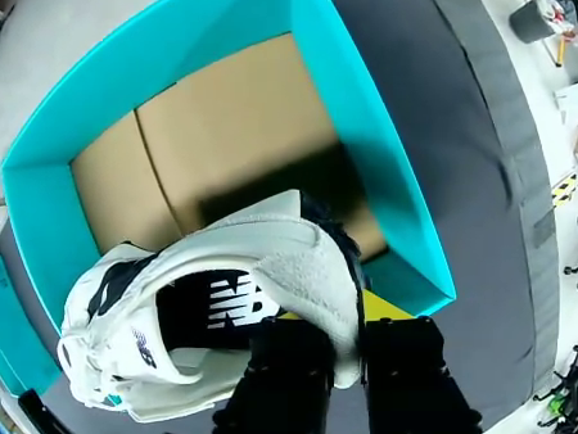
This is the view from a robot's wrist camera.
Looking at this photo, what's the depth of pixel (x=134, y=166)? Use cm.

Around 28.8 cm.

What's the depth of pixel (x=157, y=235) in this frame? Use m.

Estimated at 0.304 m.

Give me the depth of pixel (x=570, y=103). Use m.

Around 0.805 m.

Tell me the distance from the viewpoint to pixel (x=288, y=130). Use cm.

Its depth is about 27.8 cm.

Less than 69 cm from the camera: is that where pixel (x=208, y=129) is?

Yes.

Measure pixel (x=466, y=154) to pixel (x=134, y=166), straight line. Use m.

Around 0.417 m, point to point.

